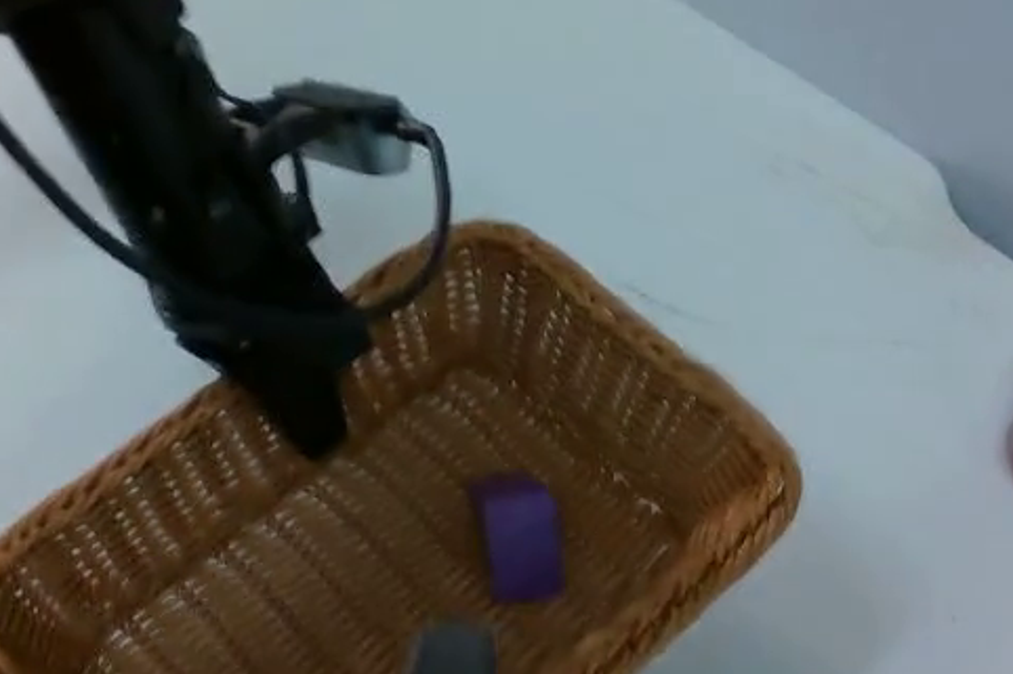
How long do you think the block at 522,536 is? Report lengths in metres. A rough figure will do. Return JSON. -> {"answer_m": 0.06}
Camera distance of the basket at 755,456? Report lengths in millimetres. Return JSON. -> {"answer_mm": 526}
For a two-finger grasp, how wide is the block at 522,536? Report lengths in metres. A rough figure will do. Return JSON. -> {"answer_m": 0.03}
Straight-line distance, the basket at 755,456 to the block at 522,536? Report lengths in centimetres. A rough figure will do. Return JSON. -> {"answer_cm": 10}
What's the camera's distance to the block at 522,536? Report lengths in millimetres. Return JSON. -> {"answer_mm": 544}
